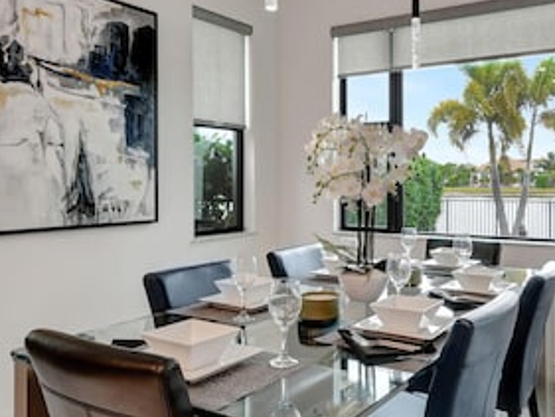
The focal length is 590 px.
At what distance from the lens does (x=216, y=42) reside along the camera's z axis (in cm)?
417

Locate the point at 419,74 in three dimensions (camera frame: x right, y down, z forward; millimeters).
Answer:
(1049, -989, 4151)

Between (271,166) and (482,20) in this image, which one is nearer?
(482,20)

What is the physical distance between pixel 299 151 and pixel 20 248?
86.1 inches

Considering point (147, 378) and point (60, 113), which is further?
point (60, 113)

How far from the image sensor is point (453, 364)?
58.0 inches

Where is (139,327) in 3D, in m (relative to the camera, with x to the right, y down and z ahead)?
(-0.45, 0.39, 2.03)

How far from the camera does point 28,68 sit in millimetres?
2977

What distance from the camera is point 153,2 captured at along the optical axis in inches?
143

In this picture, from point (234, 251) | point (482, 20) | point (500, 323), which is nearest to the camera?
point (500, 323)

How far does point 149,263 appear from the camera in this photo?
370 centimetres

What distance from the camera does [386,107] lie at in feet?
14.1

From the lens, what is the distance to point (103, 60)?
3.32 m

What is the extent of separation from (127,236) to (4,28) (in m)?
1.30

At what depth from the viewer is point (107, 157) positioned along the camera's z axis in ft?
11.1

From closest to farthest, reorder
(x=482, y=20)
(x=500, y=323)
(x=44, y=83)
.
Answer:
(x=500, y=323), (x=44, y=83), (x=482, y=20)

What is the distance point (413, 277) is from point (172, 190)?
179cm

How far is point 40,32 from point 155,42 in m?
0.75

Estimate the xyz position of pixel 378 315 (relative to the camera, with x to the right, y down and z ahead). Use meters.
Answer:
(0.34, 0.34, 1.91)

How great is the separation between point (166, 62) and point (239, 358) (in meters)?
2.57

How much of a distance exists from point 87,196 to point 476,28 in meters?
2.63

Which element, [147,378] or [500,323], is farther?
[500,323]

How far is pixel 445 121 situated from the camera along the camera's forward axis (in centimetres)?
404
